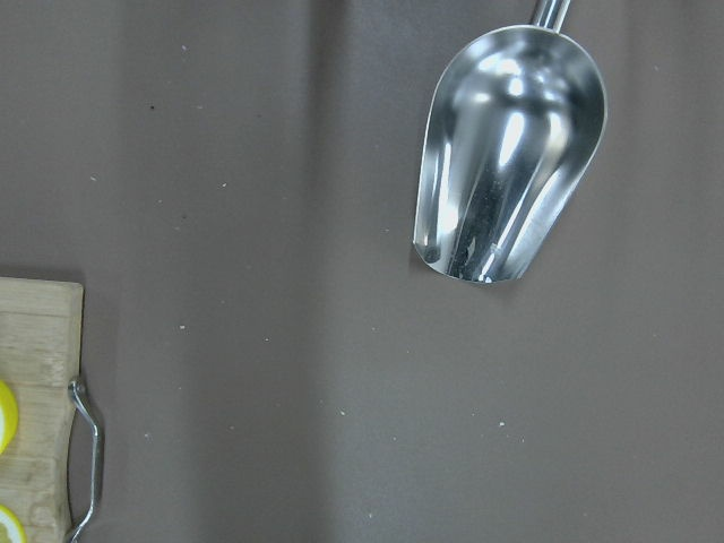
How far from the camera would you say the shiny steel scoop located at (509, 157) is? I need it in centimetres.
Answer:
It's 30.4 centimetres away.
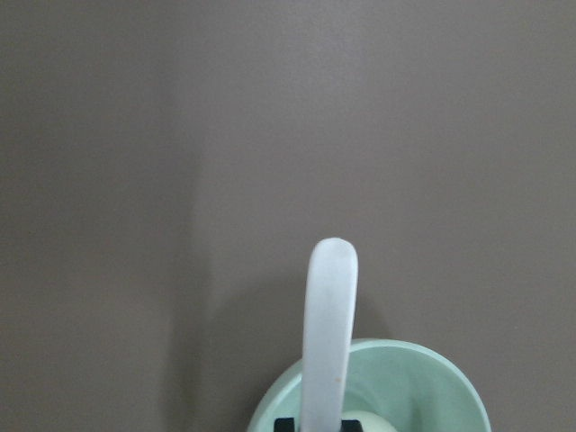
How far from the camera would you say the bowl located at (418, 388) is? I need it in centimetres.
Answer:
It's 23.3 centimetres away.
